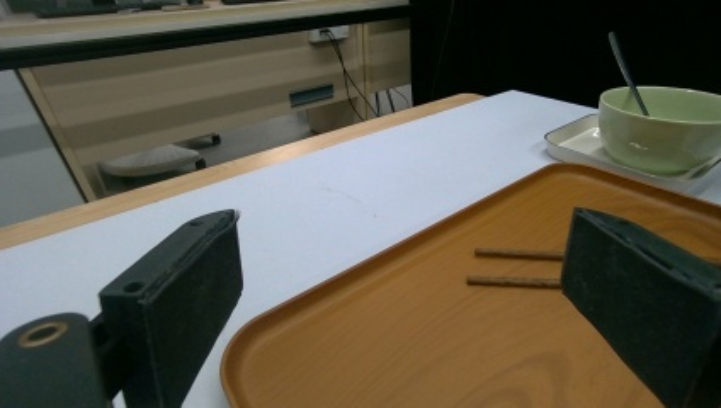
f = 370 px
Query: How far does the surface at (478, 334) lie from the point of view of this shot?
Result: approximately 219 millimeters
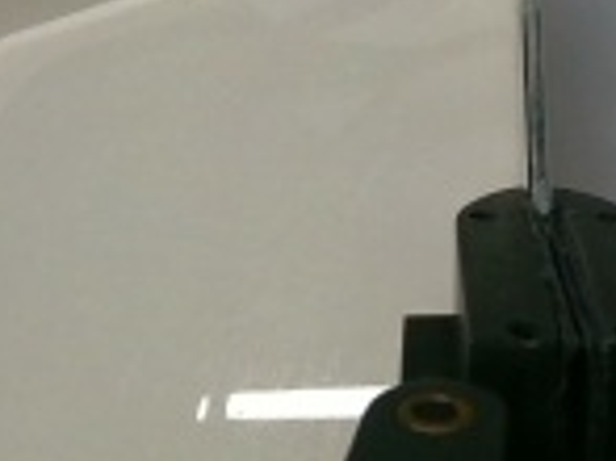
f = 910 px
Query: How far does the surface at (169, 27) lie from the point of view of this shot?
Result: approximately 183 millimeters
